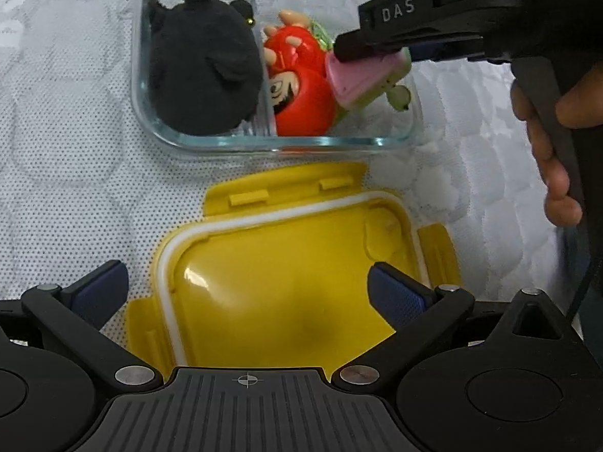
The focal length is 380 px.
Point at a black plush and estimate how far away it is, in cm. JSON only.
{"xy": [204, 57], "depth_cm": 20.0}
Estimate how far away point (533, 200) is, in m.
0.342
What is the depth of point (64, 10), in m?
0.244
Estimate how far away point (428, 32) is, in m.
0.137
